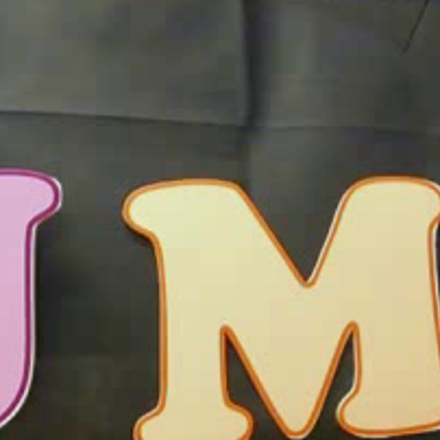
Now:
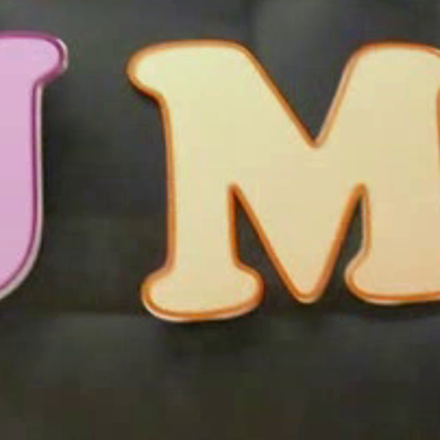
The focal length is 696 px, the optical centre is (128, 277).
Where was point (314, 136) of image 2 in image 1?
[306, 275]
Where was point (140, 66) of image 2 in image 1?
[134, 206]
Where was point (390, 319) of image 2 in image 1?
out of view
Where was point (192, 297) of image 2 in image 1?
[183, 436]
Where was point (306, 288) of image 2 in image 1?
[296, 425]
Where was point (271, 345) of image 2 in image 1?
out of view
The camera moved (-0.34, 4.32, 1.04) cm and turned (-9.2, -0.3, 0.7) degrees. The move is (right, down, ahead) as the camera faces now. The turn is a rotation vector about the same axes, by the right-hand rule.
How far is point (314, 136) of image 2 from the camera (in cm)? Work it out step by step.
Same point in image 1: (306, 275)
Lens distortion: too large to triangulate
Depth by eye ≈ 67.4 cm
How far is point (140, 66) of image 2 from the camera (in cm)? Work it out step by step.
Same point in image 1: (134, 206)
Lens distortion: too large to triangulate
Depth by eye ≈ 66.2 cm
